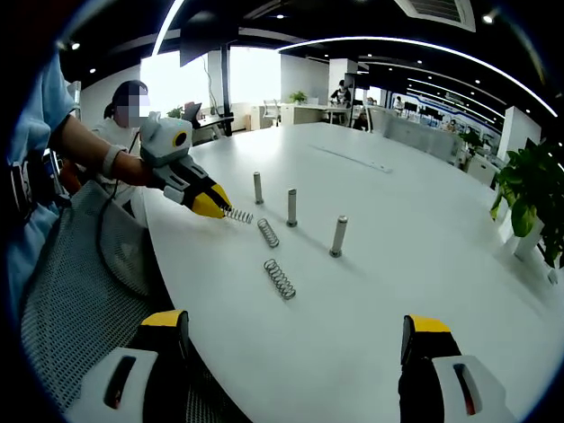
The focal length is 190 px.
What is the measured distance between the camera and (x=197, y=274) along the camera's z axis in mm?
215

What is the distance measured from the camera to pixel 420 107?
12.085 feet

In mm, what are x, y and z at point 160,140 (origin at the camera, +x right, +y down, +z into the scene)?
(-167, -100, 210)

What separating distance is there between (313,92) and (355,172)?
5.61 metres

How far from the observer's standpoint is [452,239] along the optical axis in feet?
0.82

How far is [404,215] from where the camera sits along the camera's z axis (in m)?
0.31

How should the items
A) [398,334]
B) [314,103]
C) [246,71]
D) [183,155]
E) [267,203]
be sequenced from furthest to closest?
[314,103], [246,71], [267,203], [183,155], [398,334]

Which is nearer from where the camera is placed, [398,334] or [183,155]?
[398,334]

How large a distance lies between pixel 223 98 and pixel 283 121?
318.3 cm

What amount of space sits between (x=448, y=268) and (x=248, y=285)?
29.1cm

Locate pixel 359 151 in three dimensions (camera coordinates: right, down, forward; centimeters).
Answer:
(28.7, -23.2, 65.1)

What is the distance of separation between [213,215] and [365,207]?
0.27 meters

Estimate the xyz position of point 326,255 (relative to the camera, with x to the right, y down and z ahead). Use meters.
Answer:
(0.059, 0.057, 0.239)

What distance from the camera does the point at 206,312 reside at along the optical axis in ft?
0.57

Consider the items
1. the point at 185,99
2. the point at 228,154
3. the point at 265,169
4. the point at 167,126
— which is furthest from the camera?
the point at 185,99

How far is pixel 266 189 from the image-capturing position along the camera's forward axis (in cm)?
39.0

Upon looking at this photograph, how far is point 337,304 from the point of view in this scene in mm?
180

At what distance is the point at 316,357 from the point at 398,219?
0.906ft

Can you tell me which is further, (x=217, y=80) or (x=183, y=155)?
(x=217, y=80)

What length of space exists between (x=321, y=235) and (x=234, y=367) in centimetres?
20.7

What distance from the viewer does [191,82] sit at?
3.06 m

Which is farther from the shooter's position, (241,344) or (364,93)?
(364,93)

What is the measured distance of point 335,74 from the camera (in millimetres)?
4315
